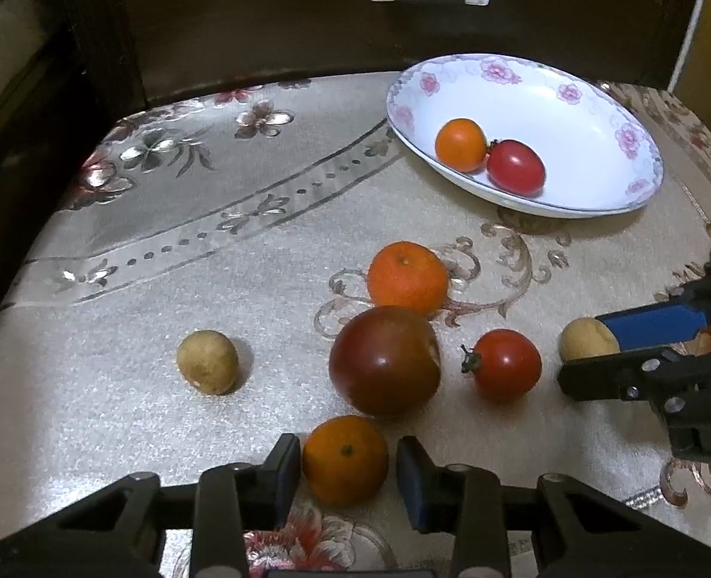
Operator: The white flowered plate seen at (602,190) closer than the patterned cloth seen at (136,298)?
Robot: No
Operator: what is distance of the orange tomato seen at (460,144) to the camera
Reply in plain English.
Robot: The range from the camera to the orange tomato seen at (460,144) is 23.5 centimeters.
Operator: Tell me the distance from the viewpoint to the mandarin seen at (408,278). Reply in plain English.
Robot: Relative to the camera, the mandarin seen at (408,278) sits at a depth of 18.2 centimeters.
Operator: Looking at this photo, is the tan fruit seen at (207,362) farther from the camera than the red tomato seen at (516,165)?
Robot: No
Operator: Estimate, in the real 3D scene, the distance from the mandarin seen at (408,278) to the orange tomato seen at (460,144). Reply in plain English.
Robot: Measured in 3D, the distance from the mandarin seen at (408,278) to the orange tomato seen at (460,144) is 10.1 centimeters.
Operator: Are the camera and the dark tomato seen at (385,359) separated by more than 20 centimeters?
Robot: No
